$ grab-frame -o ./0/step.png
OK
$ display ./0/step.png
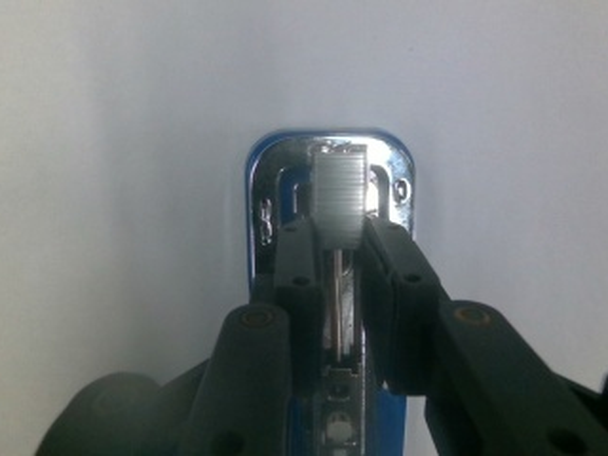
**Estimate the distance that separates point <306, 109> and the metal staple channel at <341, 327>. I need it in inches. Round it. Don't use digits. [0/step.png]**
Three inches.

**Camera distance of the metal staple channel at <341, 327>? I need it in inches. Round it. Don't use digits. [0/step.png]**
Four inches.

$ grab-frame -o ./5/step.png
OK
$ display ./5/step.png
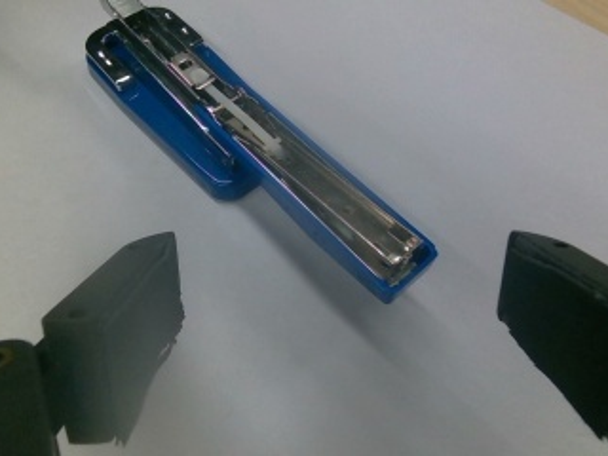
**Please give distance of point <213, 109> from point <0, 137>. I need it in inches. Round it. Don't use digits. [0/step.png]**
Three inches.

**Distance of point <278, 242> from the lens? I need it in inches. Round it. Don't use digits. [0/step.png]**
Four inches.

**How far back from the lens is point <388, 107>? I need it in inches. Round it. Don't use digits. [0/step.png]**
Six inches.

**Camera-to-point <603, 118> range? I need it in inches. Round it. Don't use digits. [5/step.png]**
Eight inches.

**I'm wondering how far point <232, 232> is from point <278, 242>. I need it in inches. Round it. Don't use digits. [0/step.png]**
Two inches.

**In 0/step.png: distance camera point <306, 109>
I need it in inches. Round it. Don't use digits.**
Six inches.

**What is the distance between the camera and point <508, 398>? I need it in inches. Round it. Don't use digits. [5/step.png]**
Six inches.

